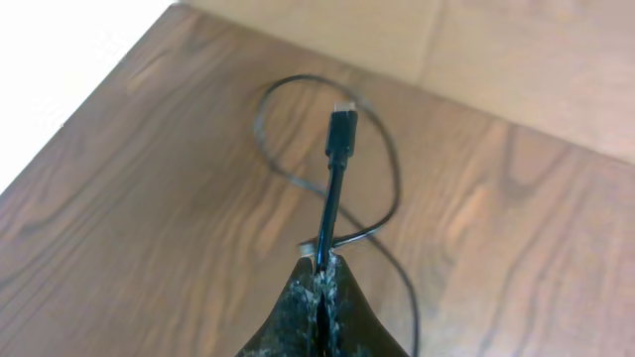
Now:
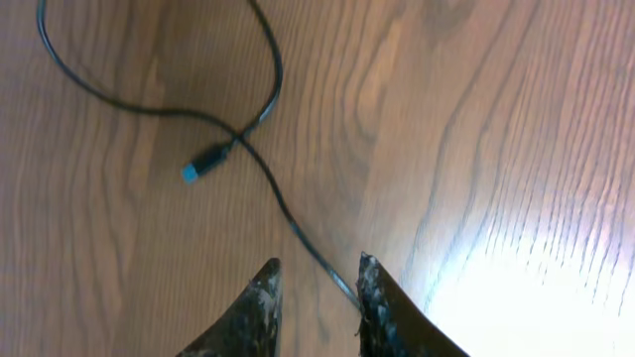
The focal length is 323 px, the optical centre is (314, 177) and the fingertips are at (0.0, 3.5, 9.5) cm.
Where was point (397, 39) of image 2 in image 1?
[480, 197]
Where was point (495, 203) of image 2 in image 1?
[549, 342]
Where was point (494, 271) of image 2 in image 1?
out of view
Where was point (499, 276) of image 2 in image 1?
out of view
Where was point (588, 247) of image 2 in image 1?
out of view
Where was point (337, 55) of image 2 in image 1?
[436, 196]
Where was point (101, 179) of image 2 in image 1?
[235, 235]
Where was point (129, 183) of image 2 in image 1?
[256, 245]
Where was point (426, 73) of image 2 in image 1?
[498, 226]
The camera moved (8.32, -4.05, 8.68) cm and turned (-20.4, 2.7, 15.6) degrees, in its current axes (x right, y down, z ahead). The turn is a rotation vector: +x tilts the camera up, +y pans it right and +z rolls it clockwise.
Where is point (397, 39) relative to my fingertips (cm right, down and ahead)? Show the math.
Same point in image 1: (480, 197)
Lens distortion: small
Without the rotation = (480, 197) rotated by (20.4, -2.7, -15.6) degrees = (455, 35)
Shift in x = 455 - 397 = 58 px
Pixels from centre = 455 - 314 = 141 px
Depth = (focal length * move right - pixels from centre * move ahead) / shift = (323 * 8.32 - 141 * 8.68) / 58 = (2687.36 - 1223.88) / 58 = 1463.48 / 58 = 25.2 cm
Right of the camera = (x - centre x) * depth / focal length = (397 - 314) * 25.2 / 323 = 6.5 cm
Down from the camera = (y - centre y) * depth / focal length = (39 - 177) * 25.2 / 323 = -10.8 cm
From the fingertips = (right, down, depth) - fingertips = (6.5, -10.8, 25.2) - (0.0, 3.5, 9.5) = (6.5, -14.3, 15.7) cm
If I closed now, would that point be between the fingertips? no
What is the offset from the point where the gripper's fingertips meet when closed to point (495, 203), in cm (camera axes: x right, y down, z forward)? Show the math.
Same point in image 1: (549, 342)
Lens distortion: small
Without the rotation = (549, 342) rotated by (20.4, -2.7, -15.6) degrees = (528, 155)
Shift in y = 155 - 203 = -48 px
Pixels from centre = 155 - 177 = -22 px
Depth = (focal length * move down - pixels from centre * move ahead) / shift = (323 * (-4.05) - (-22) * 8.68) / (-48) = (-1308.15 - (-190.96)) / (-48) = -1117.19 / (-48) = 23.3 cm
Right of the camera = (x - centre x) * depth / focal length = (495 - 314) * 23.3 / 323 = 13.1 cm
Down from the camera = (y - centre y) * depth / focal length = (203 - 177) * 23.3 / 323 = 1.9 cm
From the fingertips = (right, down, depth) - fingertips = (13.1, 1.9, 23.3) - (0.0, 3.5, 9.5) = (13.1, -1.6, 13.8) cm
If I closed now, would that point be between the fingertips? no
